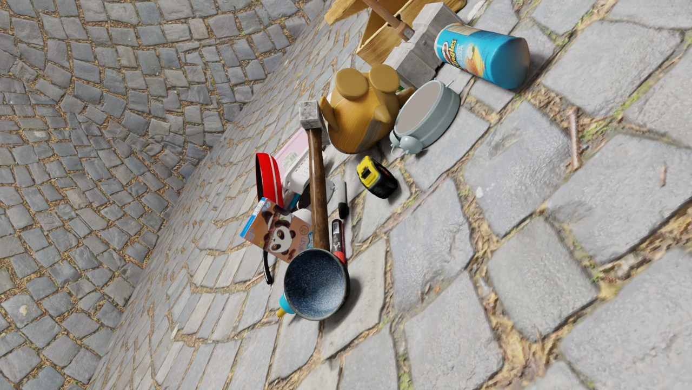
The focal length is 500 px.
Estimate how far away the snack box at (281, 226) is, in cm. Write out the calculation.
Opposite edges: (253, 212), (312, 247)
Physical span: about 13.4 cm
Apparent span = sqrt((312 - 253)^2 + (247 - 212)^2) = 69 px
Distance = focal length * physical span / apparent span = 500 * 13.4 / 69 = 97.1 cm
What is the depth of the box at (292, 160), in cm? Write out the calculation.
Opposite edges: (300, 128), (301, 193)
Physical span: about 18.1 cm
Apparent span = sqrt((301 - 300)^2 + (193 - 128)^2) = 65 px
Distance = focal length * physical span / apparent span = 500 * 18.1 / 65 = 139.2 cm
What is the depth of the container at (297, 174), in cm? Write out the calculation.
Opposite edges: (308, 150), (284, 188)
Physical span: about 10.9 cm
Apparent span = sqrt((308 - 284)^2 + (188 - 150)^2) = 45 px
Distance = focal length * physical span / apparent span = 500 * 10.9 / 45 = 121.1 cm
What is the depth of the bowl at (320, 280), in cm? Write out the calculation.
Opposite edges: (316, 248), (316, 321)
Physical span: about 11.8 cm
Apparent span = 321 - 248 = 73 px
Distance = focal length * physical span / apparent span = 500 * 11.8 / 73 = 80.8 cm
